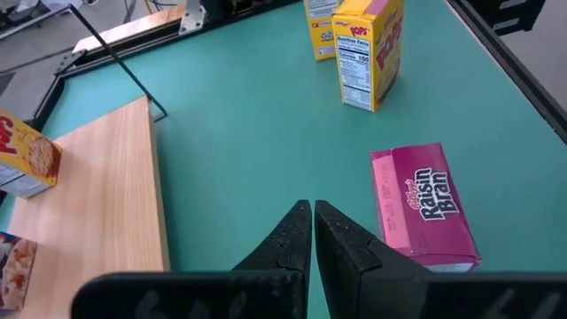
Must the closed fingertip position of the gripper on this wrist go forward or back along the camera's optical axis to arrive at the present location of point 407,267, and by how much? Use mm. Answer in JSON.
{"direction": "back", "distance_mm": 50}

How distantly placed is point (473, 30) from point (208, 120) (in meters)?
0.373

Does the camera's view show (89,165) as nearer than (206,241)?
No

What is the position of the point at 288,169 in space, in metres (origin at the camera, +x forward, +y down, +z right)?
(0.329, 0.008, 0.002)

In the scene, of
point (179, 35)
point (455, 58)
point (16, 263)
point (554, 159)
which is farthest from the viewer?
point (179, 35)

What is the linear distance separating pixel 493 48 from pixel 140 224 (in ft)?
1.477

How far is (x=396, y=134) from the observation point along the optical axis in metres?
0.315

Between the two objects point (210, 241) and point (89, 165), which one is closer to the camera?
point (210, 241)

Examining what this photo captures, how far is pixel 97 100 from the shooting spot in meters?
0.520

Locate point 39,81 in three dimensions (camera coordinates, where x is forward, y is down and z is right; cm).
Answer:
(264.2, -75.0, -229.8)

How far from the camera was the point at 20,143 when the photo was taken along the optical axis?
339mm

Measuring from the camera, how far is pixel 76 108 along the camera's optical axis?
52.3cm

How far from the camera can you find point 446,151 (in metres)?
0.289

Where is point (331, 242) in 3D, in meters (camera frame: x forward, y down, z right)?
(0.077, 0.021, 0.012)

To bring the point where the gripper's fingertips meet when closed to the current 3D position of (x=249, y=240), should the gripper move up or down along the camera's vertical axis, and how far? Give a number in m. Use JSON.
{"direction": "down", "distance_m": 0.061}

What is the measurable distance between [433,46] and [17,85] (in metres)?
3.660

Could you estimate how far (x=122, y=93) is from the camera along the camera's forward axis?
510 millimetres

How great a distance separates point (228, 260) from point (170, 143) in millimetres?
201

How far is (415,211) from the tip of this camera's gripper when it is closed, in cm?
6.7

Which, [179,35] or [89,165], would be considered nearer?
[89,165]

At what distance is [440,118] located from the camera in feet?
1.023

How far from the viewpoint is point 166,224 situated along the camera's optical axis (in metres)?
0.332

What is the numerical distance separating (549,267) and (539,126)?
0.139 metres

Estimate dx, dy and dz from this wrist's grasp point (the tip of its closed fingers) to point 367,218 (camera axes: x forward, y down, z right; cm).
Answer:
(16.5, 3.4, 6.7)

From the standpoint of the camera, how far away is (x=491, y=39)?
13.83 inches

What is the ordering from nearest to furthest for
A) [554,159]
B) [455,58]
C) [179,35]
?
[554,159] → [455,58] → [179,35]

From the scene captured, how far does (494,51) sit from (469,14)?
82 mm
